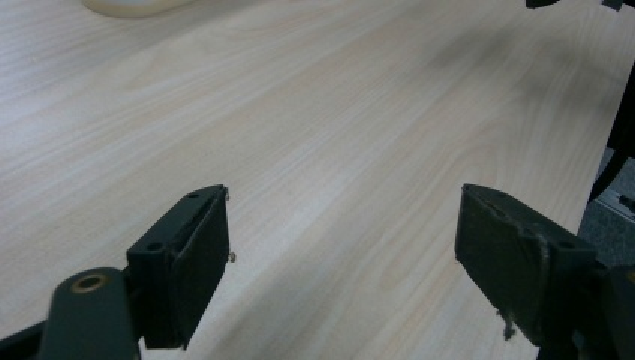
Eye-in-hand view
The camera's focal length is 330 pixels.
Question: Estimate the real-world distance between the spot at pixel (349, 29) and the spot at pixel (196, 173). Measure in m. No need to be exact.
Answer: around 0.18m

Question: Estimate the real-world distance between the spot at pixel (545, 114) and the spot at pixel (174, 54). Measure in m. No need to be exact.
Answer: around 0.27m

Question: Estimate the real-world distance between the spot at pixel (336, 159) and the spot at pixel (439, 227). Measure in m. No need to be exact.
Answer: around 0.07m

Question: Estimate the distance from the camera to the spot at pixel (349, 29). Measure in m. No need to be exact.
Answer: around 0.26m

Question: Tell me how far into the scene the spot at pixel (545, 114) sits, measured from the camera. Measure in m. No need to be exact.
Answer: around 0.24m

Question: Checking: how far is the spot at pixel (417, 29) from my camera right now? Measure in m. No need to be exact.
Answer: around 0.28m

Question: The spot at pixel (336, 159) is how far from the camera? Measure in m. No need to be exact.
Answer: around 0.18m

